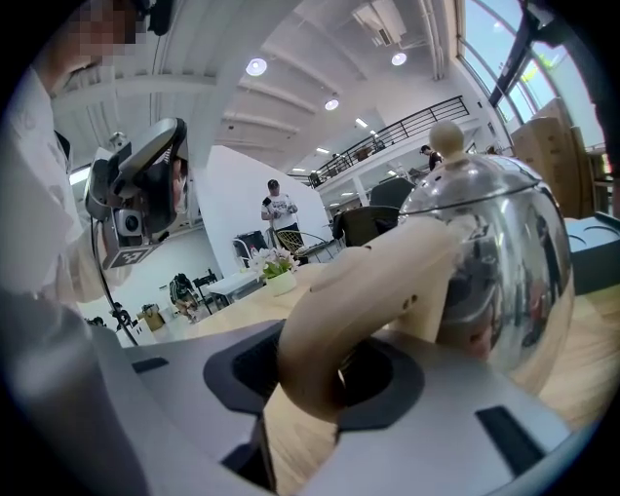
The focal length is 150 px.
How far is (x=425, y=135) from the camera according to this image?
3.161 metres

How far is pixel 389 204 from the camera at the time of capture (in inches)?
39.96

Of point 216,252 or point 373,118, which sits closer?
point 216,252

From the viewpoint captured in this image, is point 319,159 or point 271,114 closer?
point 271,114

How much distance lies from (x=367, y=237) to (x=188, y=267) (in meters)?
5.239

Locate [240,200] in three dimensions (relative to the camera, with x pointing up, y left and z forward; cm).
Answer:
(100.9, 147.4, 286.9)

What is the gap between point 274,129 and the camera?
16.368 feet

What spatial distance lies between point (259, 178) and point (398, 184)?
11.115 feet

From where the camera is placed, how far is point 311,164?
6.739 meters

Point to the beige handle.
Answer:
(368, 290)

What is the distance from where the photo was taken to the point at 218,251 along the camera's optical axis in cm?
233.1

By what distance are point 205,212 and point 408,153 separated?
595.8 cm

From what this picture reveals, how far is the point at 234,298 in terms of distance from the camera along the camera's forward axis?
0.961 meters

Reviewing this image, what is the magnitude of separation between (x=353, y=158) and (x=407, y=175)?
7.656 ft

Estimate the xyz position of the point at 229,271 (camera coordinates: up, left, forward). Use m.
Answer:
(-0.419, 1.439, 2.435)

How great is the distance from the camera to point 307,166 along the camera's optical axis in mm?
6884

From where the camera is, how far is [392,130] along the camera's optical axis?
12.728 feet

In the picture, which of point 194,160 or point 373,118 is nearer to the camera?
point 194,160
